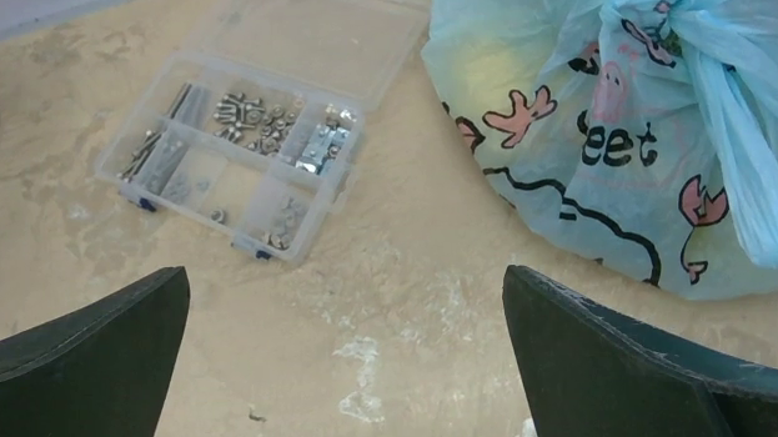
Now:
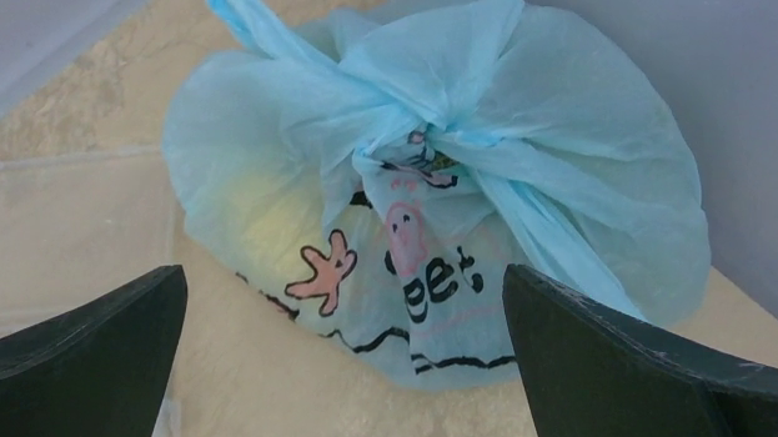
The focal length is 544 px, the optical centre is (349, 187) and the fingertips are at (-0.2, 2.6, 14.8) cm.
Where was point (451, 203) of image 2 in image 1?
[661, 84]
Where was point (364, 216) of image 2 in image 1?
[575, 80]
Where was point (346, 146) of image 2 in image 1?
out of view
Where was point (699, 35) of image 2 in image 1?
out of view
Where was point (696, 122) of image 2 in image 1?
out of view
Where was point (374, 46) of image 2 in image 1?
out of view
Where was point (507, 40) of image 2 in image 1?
out of view
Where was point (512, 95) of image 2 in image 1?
[762, 3]
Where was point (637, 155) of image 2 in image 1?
out of view
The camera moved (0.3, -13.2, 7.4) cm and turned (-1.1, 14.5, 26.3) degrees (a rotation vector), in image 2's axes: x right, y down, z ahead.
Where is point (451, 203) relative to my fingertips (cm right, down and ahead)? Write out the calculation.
In image 1: (661, 84)
Lens distortion: small
Without the rotation = (661, 84) rotated by (1.1, -14.5, -26.3) degrees = (433, -5)
Shift in y = -5 - 203 = -208 px
Pixels from centre = -5 - 187 = -192 px
Depth = (focal length * move down - pixels from centre * move ahead) / shift = (544 * (-13.2) - (-192) * 7.4) / (-208) = (-7180.8 - (-1420.8)) / (-208) = -5760 / (-208) = 27.7 cm
Right of the camera = (x - centre x) * depth / focal length = (451 - 349) * 27.7 / 544 = 5.2 cm
Down from the camera = (y - centre y) * depth / focal length = (203 - 187) * 27.7 / 544 = 0.8 cm
Offset = (right, down, depth) - fingertips = (5.2, 0.8, 27.7) - (-0.2, 2.6, 14.8) = (5.4, -1.8, 12.9) cm
Is that point where the fingertips would close? no
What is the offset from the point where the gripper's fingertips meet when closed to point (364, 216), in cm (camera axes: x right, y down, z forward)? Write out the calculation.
In image 1: (575, 80)
Lens distortion: small
Without the rotation = (575, 80) rotated by (1.1, -14.5, -26.3) degrees = (363, 21)
Shift in y = 21 - 216 = -195 px
Pixels from centre = 21 - 187 = -166 px
Depth = (focal length * move down - pixels from centre * move ahead) / shift = (544 * (-13.2) - (-166) * 7.4) / (-195) = (-7180.8 - (-1228.4)) / (-195) = -5952.4 / (-195) = 30.5 cm
Right of the camera = (x - centre x) * depth / focal length = (364 - 349) * 30.5 / 544 = 0.8 cm
Down from the camera = (y - centre y) * depth / focal length = (216 - 187) * 30.5 / 544 = 1.6 cm
Offset = (right, down, depth) - fingertips = (0.8, 1.6, 30.5) - (-0.2, 2.6, 14.8) = (1.0, -1.0, 15.7) cm
Is that point where the fingertips would close? no
